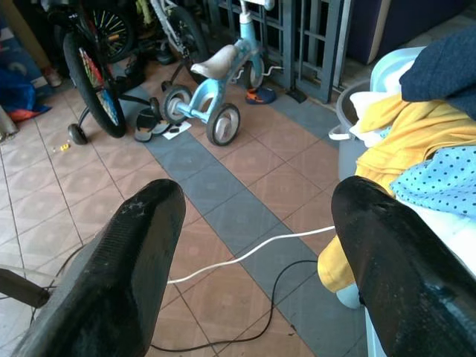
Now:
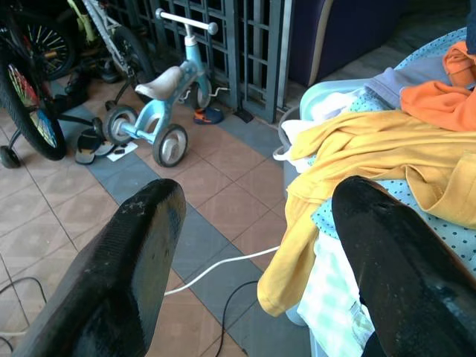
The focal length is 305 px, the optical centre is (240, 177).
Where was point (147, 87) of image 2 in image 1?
[202, 66]
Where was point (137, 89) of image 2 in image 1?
[192, 68]
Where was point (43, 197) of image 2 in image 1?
[107, 171]
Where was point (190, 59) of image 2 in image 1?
[244, 37]
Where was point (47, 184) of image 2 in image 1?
[111, 160]
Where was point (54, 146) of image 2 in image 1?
[116, 124]
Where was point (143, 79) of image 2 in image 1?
[197, 60]
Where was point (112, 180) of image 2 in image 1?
[168, 157]
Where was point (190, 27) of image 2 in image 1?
[245, 3]
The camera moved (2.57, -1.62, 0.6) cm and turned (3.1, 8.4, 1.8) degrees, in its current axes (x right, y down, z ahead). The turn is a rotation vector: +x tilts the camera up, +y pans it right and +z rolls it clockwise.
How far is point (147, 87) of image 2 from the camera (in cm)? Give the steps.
In image 1: (202, 66)
Lens distortion: small
Corrected for the turn = (202, 66) rotated by (-3.1, -8.4, -1.8) degrees = (153, 83)
Disparity in x = 153 - 147 = 6 px, too small to triangulate
Estimated depth ≈ 117.5 cm
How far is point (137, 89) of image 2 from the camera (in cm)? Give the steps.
In image 1: (192, 68)
Lens distortion: small
Corrected for the turn = (192, 68) rotated by (-3.1, -8.4, -1.8) degrees = (143, 85)
Disparity in x = 143 - 137 = 6 px, too small to triangulate
Estimated depth ≈ 117.6 cm
